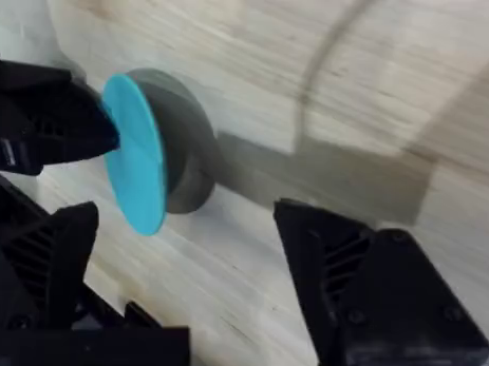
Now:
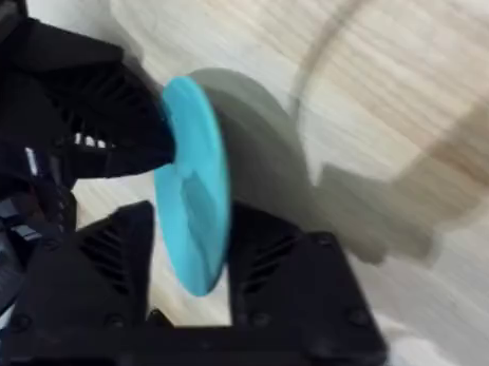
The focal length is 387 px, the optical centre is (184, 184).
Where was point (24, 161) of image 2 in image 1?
[2, 155]
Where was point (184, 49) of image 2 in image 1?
[112, 62]
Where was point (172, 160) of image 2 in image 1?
[117, 147]
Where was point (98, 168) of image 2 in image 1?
[58, 153]
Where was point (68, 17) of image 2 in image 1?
[28, 59]
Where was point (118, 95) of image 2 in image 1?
[68, 102]
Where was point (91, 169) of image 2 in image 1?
[52, 154]
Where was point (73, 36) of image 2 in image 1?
[31, 66]
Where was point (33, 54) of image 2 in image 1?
[1, 79]
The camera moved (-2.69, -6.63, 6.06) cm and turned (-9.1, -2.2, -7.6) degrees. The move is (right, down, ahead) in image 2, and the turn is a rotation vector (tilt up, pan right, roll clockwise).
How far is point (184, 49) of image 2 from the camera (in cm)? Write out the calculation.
In image 1: (112, 62)
Lens distortion: small
With the camera's turn undone = (112, 62) rotated by (9.1, 2.2, 7.6) degrees = (145, -17)
Disparity in y = -17 - 49 = -66 px
Pixels from centre = -17 - 184 = -201 px
Depth = (focal length · move down - pixels from centre · move ahead) / disparity = (387 · (-6.63) - (-201) · 6.06) / (-66) = (-2565.81 - (-1218.06)) / (-66) = -1347.75 / (-66) = 20.4 cm
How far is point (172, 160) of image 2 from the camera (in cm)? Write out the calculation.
In image 1: (117, 147)
Lens distortion: small
With the camera's turn undone = (117, 147) rotated by (9.1, 2.2, 7.6) degrees = (140, 76)
Disparity in y = 76 - 160 = -84 px
Pixels from centre = 76 - 184 = -108 px
Depth = (focal length · move down - pixels from centre · move ahead) / disparity = (387 · (-6.63) - (-108) · 6.06) / (-84) = (-2565.81 - (-654.48)) / (-84) = -1911.33 / (-84) = 22.8 cm
